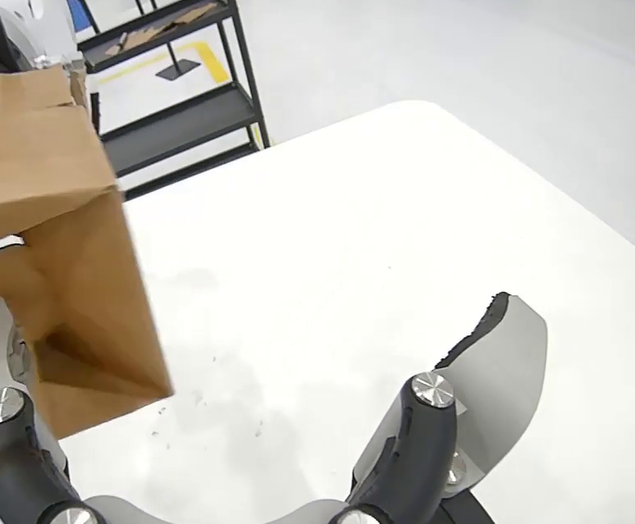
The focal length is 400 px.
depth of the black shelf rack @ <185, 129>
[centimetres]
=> 121.6 cm, roughly.
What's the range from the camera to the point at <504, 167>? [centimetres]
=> About 48.2 cm from the camera.
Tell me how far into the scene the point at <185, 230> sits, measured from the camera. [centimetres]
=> Roughly 48.8 cm.
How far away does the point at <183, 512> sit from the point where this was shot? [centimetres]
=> Roughly 27.2 cm from the viewpoint.
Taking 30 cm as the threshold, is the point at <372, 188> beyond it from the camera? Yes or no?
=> Yes.
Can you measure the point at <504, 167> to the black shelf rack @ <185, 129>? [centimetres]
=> Just about 101.8 cm.
